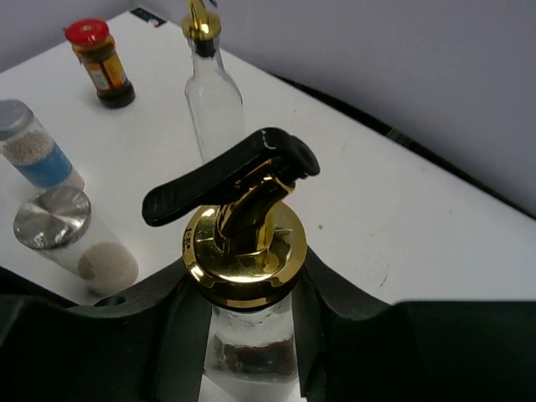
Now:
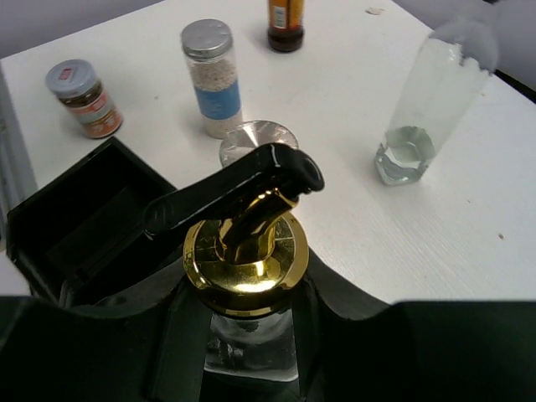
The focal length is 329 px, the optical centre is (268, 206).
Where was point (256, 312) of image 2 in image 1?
moved
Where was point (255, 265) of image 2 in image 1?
moved
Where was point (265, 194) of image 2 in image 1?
moved
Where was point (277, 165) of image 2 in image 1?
moved
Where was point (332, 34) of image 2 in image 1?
[162, 83]
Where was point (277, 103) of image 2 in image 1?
[116, 156]
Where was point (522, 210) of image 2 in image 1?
[335, 199]
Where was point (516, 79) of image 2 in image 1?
[322, 91]
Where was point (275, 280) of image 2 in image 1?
moved
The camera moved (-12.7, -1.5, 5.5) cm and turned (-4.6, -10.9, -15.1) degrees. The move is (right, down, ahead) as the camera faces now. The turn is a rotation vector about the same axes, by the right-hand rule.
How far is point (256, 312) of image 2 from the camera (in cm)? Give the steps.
Match in image 1: it moved, so can't triangulate
Depth ~ 9.3 cm
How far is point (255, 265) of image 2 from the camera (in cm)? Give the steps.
Match in image 1: it moved, so can't triangulate
Depth ~ 9.5 cm
